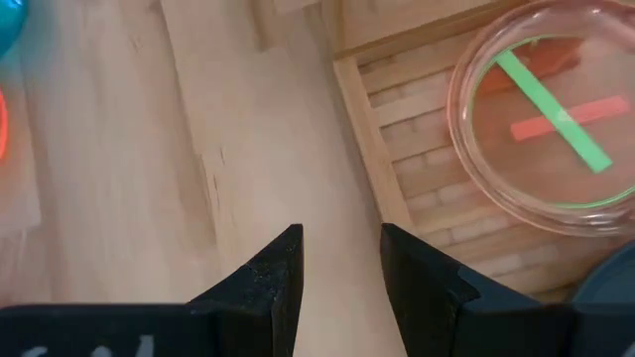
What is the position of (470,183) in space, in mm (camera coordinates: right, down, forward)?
(104, 2, 216)

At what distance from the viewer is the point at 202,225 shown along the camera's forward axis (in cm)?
23.8

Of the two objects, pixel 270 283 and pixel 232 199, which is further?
pixel 232 199

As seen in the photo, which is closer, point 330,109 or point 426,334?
point 426,334

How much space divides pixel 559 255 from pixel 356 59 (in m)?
0.184

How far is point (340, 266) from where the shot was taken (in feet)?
0.731

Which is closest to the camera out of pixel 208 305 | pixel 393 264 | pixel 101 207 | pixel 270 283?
pixel 208 305

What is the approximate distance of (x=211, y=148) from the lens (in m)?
0.246

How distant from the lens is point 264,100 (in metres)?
0.247

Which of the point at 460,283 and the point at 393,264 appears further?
the point at 393,264

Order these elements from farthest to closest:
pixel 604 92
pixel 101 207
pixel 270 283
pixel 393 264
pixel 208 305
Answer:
pixel 101 207, pixel 604 92, pixel 393 264, pixel 270 283, pixel 208 305

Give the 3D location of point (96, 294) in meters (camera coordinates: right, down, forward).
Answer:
(-0.166, 0.085, 0.239)

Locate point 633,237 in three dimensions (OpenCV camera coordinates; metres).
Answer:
(0.197, 0.035, 0.199)

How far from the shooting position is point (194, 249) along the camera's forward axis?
0.236 metres

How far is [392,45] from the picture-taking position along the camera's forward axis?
224mm

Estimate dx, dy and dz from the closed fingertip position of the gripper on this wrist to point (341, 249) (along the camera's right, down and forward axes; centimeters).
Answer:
(0.7, 2.9, 11.5)

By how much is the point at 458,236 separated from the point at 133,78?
279 millimetres

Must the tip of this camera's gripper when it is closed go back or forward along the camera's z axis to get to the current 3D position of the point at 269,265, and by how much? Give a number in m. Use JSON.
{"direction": "back", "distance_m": 0.035}

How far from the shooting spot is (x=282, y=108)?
0.801 feet

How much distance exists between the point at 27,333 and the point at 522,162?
0.809ft

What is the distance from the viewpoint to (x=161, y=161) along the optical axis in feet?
0.819

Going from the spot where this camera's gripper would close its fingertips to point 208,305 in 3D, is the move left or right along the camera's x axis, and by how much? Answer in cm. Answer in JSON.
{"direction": "left", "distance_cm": 2.2}

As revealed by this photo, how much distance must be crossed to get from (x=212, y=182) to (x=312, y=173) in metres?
0.076

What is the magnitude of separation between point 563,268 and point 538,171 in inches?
2.49

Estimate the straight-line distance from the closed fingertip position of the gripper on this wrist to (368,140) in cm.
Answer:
11.8

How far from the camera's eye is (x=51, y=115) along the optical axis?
26.8cm

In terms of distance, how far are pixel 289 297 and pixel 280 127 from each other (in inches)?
7.16
